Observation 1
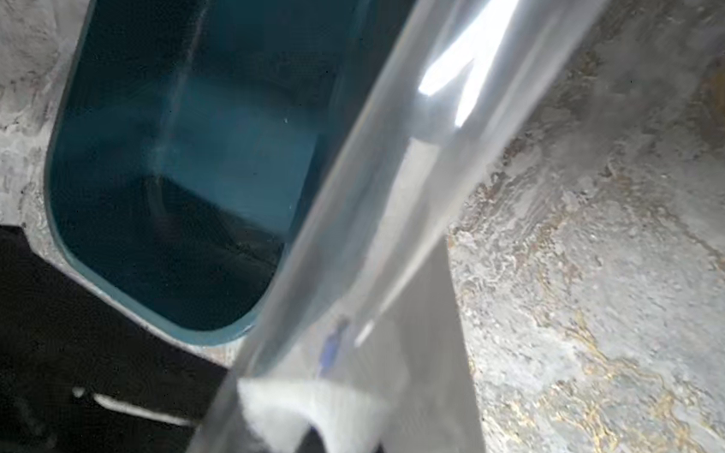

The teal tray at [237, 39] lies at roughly 0.321 m from the camera.
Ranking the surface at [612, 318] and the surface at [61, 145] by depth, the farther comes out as the surface at [61, 145].
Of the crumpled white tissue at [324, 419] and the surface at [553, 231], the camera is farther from the surface at [553, 231].
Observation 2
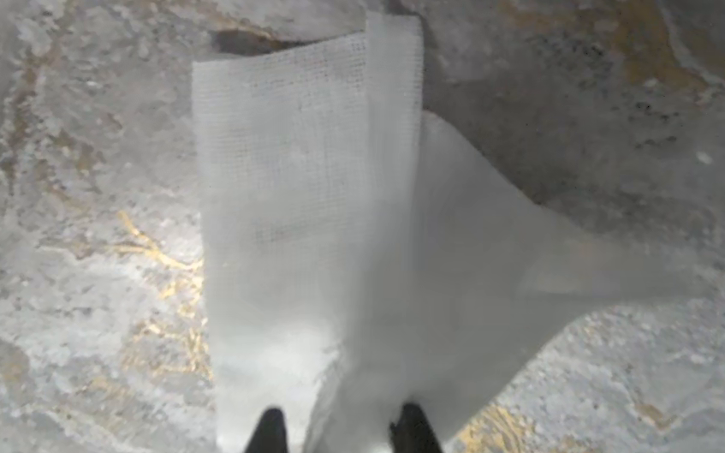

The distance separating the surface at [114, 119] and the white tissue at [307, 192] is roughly 0.046 m.
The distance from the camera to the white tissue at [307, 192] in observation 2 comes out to 0.121 m.
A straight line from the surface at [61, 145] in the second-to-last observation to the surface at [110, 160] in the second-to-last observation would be 0.031 m long.
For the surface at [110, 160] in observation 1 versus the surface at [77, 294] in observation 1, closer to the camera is the surface at [77, 294] in observation 1.
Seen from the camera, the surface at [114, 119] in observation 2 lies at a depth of 0.124 m.
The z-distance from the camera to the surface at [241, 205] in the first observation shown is 0.319 m.
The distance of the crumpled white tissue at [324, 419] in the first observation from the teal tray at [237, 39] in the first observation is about 0.277 m.
